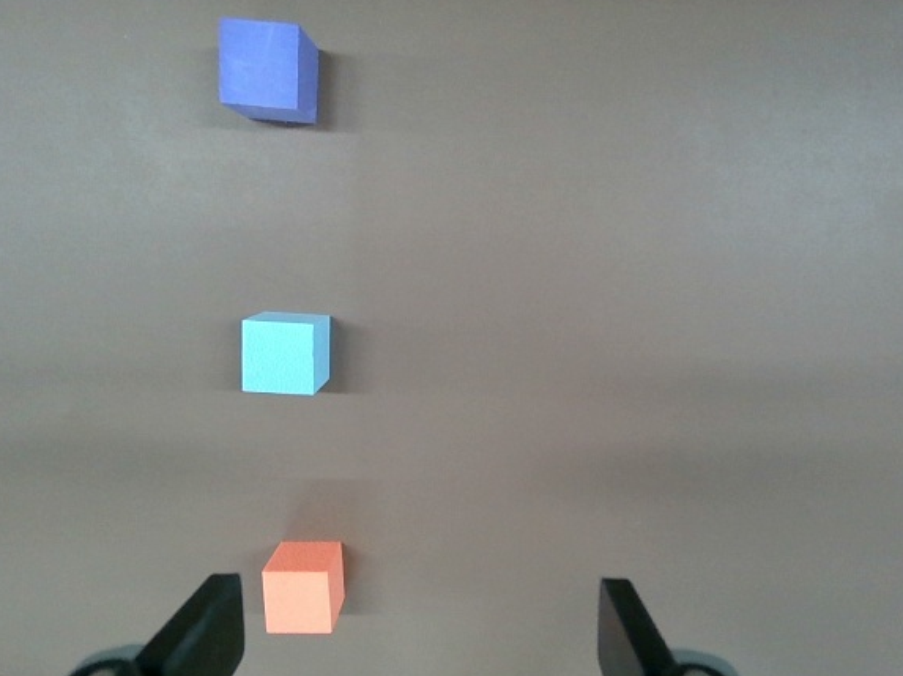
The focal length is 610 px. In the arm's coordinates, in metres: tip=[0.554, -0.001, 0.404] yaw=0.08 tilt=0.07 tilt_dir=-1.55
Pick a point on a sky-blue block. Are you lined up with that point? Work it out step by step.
Sky-blue block: at (286, 347)
Where the gripper would land: (453, 353)
Error right in the picture ≈ -0.135 m
Error up in the picture ≈ 0.016 m
Picture right, in the arm's axes = (cos(yaw), sin(yaw)) = (cos(0.08), sin(0.08)) = (0.997, 0.080)
Picture up, in the arm's axes = (-sin(yaw), cos(yaw)) = (-0.080, 0.997)
Move = error right * picture right + error up * picture up = -0.135 * (0.997, 0.080) + 0.016 * (-0.080, 0.997) = (-0.136, 0.005) m
Target = tip + move = (0.554, -0.001) + (-0.136, 0.005) = (0.418, 0.004) m
Length of the move = sqrt((-0.136)^2 + 0.005^2) = 0.136 m
Lined up (within 0.02 m)? 0.136 >= 0.02, so no
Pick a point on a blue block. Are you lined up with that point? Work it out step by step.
Blue block: at (268, 59)
Where the gripper would land: (453, 353)
Error right in the picture ≈ -0.135 m
Error up in the picture ≈ 0.236 m
Picture right, in the arm's axes = (cos(yaw), sin(yaw)) = (cos(0.08), sin(0.08)) = (0.997, 0.080)
Picture up, in the arm's axes = (-sin(yaw), cos(yaw)) = (-0.080, 0.997)
Move = error right * picture right + error up * picture up = -0.135 * (0.997, 0.080) + 0.236 * (-0.080, 0.997) = (-0.153, 0.224) m
Target = tip + move = (0.554, -0.001) + (-0.153, 0.224) = (0.401, 0.223) m
Length of the move = sqrt((-0.153)^2 + 0.224^2) = 0.271 m
Lined up (within 0.02 m)? 0.271 >= 0.02, so no
